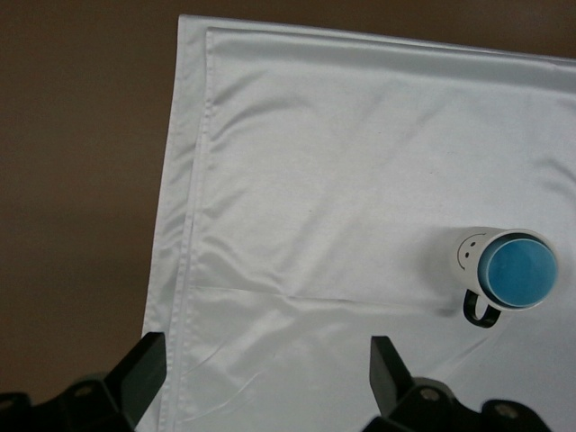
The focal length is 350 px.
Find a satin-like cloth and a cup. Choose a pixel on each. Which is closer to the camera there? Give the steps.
Satin-like cloth: pixel (335, 157), depth: about 47.6 cm
Cup: pixel (507, 267), depth: about 38.6 cm
Depths: 38.6 < 47.6
Closer to the camera: cup
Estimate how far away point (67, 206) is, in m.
0.508
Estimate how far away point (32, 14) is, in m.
0.495
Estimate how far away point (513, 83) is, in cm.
45.4
